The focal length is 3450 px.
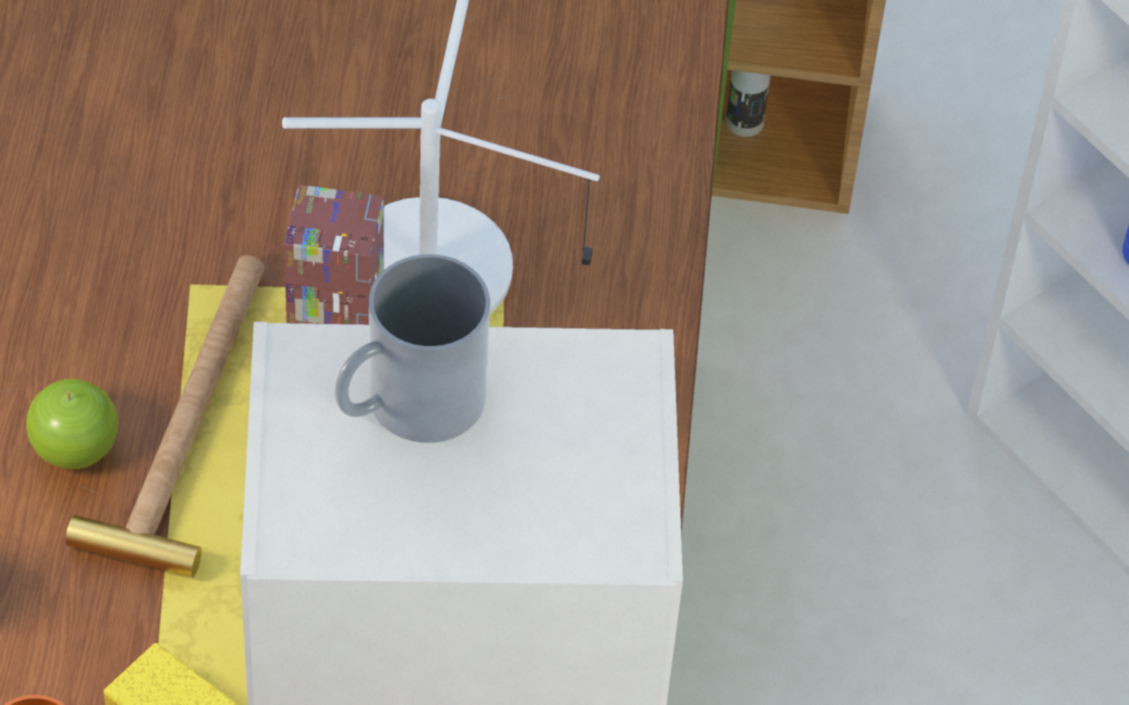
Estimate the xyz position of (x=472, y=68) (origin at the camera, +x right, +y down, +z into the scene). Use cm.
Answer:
(-8.6, -26.6, 322.6)

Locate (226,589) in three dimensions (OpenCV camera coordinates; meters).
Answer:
(-0.281, 0.197, 2.866)

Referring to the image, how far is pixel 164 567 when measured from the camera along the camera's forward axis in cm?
285.9

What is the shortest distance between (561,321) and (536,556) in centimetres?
66.2

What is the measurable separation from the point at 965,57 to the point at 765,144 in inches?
12.05

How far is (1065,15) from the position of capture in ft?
11.21

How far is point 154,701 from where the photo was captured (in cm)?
275.3

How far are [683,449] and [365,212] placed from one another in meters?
0.35

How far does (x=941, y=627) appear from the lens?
379.0cm

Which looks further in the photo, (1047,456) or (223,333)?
(1047,456)

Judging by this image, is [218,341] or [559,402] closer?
[559,402]

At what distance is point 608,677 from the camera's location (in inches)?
98.37

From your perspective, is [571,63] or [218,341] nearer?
[218,341]

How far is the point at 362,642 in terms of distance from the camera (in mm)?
2457

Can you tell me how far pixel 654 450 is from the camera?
2471 mm

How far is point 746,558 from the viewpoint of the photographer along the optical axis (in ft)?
12.57

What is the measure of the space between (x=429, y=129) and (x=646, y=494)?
22.60 inches
